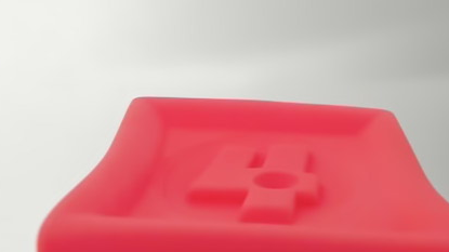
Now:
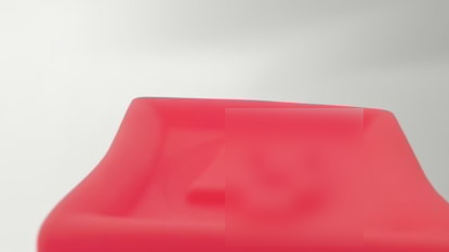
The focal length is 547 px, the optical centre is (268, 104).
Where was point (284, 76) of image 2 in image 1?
[174, 47]
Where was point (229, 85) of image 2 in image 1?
[119, 54]
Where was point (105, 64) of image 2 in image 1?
out of view
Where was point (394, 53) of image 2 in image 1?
[285, 30]
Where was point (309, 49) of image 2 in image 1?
[200, 21]
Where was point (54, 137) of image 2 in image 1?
out of view
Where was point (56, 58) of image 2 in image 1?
out of view
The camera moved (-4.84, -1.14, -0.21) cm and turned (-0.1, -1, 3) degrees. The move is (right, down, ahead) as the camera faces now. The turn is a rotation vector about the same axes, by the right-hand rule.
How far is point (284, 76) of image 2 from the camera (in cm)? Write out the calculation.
In image 1: (174, 47)
Lens distortion: small
Without the rotation = (174, 47) rotated by (0.1, 1, -3) degrees = (181, 51)
Shift in x = 181 − 284 = -103 px
Pixels from centre = 181 − 268 = -87 px
Depth = (focal length × move right − pixels from centre × move ahead) / shift = (547 × (-4.84) − (-87) × (-0.21)) / (-103) = (-2647.48 − 18.27) / (-103) = -2665.75 / (-103) = 25.9 cm
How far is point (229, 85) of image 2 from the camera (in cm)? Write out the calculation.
In image 1: (119, 54)
Lens distortion: small
Without the rotation = (119, 54) rotated by (0.1, 1, -3) degrees = (127, 61)
Shift in x = 127 − 229 = -102 px
Pixels from centre = 127 − 268 = -141 px
Depth = (focal length × move right − pixels from centre × move ahead) / shift = (547 × (-4.84) − (-141) × (-0.21)) / (-102) = (-2647.48 − 29.61) / (-102) = -2677.09 / (-102) = 26.2 cm
